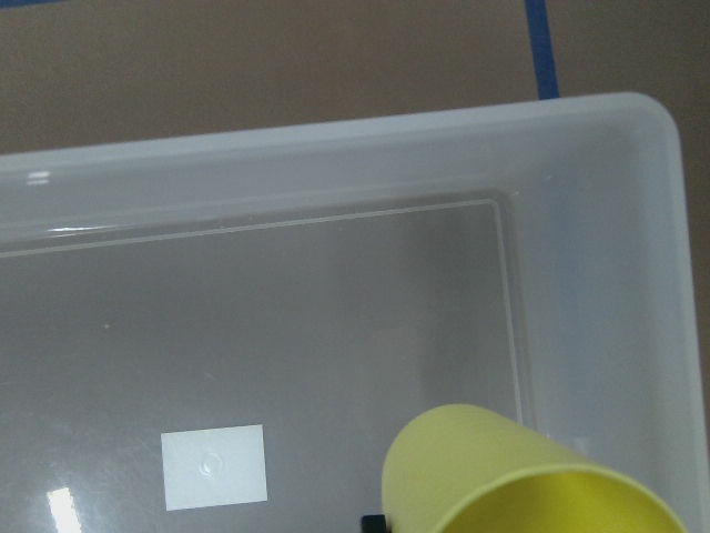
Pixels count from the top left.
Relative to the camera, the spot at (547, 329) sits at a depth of 22.8 centimeters.
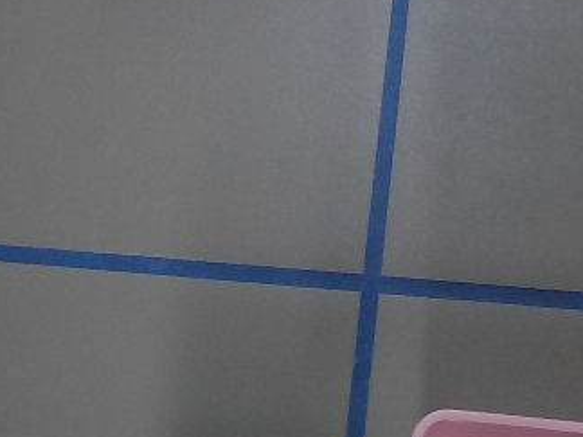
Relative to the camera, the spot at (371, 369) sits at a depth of 43.8 centimeters.
